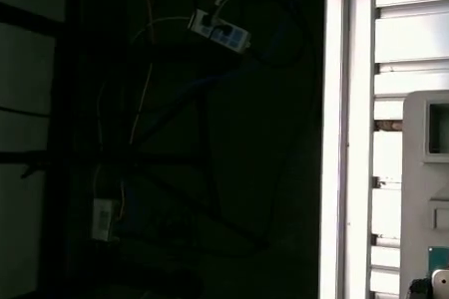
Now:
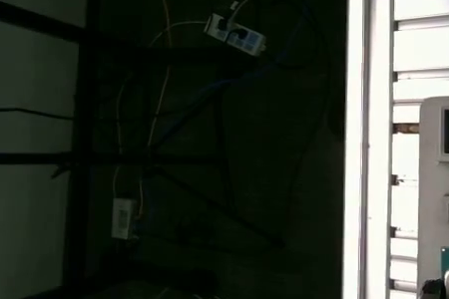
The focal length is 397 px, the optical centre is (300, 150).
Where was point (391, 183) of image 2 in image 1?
[372, 186]
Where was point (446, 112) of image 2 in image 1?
[432, 107]
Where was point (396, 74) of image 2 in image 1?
[378, 66]
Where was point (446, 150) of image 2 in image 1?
[431, 150]
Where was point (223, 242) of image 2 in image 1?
[206, 244]
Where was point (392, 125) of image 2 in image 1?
[373, 122]
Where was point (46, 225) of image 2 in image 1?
[22, 227]
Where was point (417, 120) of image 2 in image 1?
[400, 116]
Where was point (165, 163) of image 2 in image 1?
[146, 163]
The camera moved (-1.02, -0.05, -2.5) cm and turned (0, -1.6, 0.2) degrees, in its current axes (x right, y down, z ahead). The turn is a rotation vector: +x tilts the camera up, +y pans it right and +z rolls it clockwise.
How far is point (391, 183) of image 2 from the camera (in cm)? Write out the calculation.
Match in image 1: (372, 186)
Lens distortion: small
With the camera's turn undone = (372, 186) rotated by (0, 1.6, -0.2) degrees = (384, 186)
Shift in x = 384 - 391 = -7 px, too small to triangulate
Estimated depth ≈ 26.2 cm
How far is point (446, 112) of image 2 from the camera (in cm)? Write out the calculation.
Match in image 1: (432, 107)
Lens distortion: small
With the camera's turn undone = (432, 107) rotated by (0, 1.6, -0.2) degrees = (444, 106)
Shift in y = 106 - 112 = -6 px, too small to triangulate
Estimated depth ≈ 23.3 cm
